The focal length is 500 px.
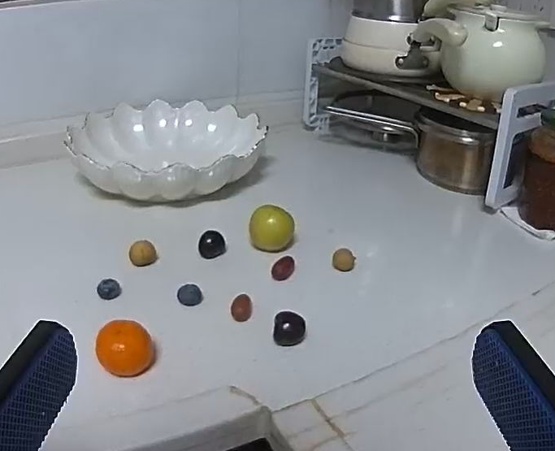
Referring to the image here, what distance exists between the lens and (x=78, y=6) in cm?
67.3

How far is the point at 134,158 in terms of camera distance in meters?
0.743

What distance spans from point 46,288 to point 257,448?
0.256 meters

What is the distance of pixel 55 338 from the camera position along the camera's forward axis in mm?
101

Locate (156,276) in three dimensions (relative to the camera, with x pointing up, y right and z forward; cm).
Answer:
(-5.3, -12.1, 49.3)

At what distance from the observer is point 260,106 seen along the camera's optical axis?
2.942ft

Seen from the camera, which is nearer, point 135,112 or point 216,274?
point 216,274

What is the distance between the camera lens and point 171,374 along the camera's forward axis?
37.7cm

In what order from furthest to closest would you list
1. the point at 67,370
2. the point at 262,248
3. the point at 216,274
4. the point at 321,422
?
the point at 262,248 → the point at 216,274 → the point at 321,422 → the point at 67,370

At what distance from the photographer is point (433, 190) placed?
2.288 feet

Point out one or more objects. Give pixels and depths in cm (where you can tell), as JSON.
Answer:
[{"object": "green apple", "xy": [272, 227], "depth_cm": 52.2}, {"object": "orange", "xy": [123, 349], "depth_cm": 35.9}, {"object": "white bowl", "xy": [166, 152]}, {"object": "dark plum", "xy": [288, 328], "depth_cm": 40.8}]

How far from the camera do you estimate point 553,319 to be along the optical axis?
0.438m

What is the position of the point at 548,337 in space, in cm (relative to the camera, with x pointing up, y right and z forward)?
(-11.1, 25.3, 41.6)

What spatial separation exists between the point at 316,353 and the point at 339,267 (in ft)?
0.413

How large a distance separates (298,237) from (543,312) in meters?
0.282

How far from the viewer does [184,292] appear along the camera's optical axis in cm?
45.4

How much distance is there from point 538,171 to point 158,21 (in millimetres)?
611

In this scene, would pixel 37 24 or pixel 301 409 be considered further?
pixel 37 24
